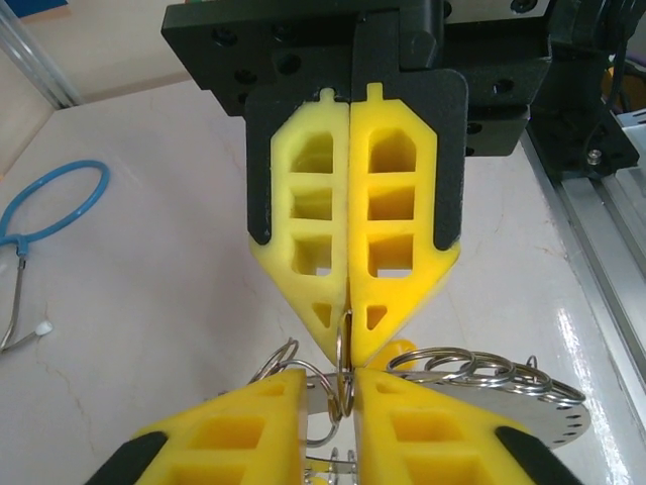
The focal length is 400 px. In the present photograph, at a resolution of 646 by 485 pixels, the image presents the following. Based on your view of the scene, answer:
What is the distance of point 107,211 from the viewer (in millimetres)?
477

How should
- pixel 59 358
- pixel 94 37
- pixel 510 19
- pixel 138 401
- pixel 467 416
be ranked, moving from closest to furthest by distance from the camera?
1. pixel 467 416
2. pixel 510 19
3. pixel 138 401
4. pixel 59 358
5. pixel 94 37

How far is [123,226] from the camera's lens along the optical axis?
45.1cm

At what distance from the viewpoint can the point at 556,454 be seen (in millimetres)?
225

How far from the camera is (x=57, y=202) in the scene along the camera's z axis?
1.693 ft

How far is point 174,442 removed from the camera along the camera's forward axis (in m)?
0.064

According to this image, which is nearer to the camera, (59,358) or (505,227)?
(505,227)

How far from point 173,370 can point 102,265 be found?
6.67 inches

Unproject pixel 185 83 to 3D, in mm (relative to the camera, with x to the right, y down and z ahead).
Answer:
(-225, -257, 640)

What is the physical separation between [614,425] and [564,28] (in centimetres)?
28.2

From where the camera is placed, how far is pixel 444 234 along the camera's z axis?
0.088 m

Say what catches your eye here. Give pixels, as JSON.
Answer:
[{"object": "silvery keyring", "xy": [505, 404]}]

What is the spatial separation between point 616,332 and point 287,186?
0.267m

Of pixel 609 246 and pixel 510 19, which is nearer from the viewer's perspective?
pixel 510 19

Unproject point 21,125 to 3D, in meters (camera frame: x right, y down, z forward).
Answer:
(-0.521, -0.200, 0.677)

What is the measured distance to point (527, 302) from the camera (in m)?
0.283

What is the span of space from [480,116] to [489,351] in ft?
0.634

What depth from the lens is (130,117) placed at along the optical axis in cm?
61.5
